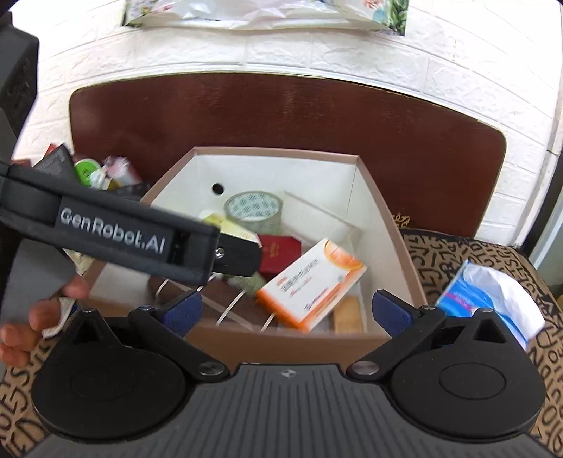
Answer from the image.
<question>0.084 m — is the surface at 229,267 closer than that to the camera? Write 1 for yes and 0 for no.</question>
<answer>0</answer>
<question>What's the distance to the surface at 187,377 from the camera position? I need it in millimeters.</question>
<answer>55 mm.</answer>
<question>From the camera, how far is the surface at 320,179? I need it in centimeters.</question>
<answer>41 cm.</answer>
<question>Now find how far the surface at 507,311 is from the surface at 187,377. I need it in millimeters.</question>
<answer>322 mm.</answer>
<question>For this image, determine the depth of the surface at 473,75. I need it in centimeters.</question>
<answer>33 cm.</answer>
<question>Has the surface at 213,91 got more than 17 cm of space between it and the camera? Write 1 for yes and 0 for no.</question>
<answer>1</answer>
